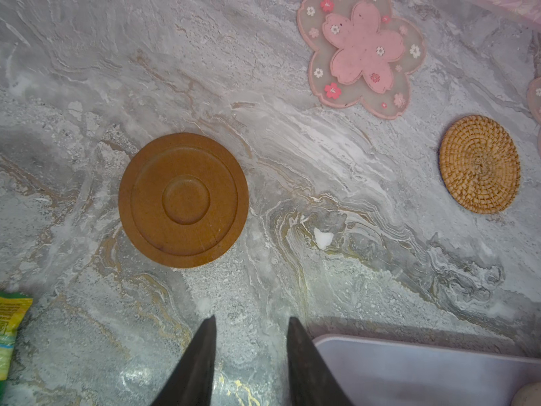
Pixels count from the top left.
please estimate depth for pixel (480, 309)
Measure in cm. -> roughly 27.0 centimeters
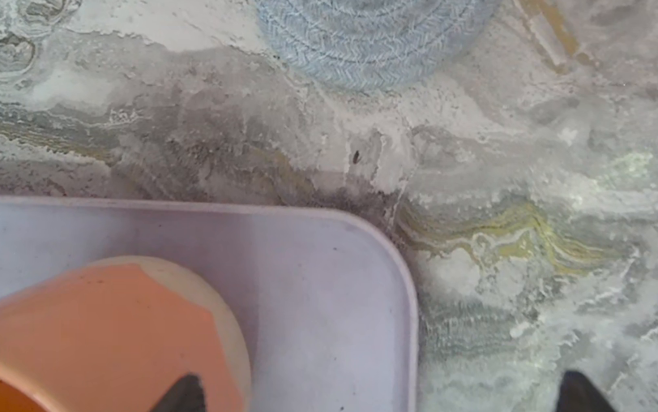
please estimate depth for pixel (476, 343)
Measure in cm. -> roughly 21.3 centimeters
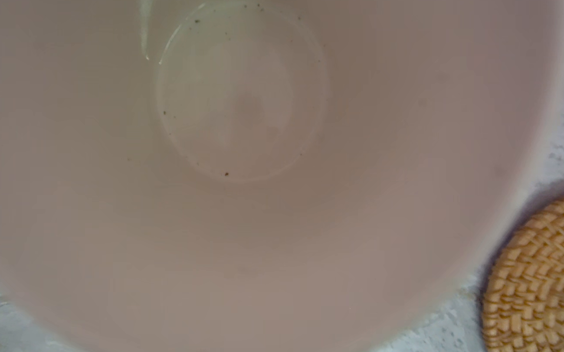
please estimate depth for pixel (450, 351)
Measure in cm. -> roughly 15.3 centimeters
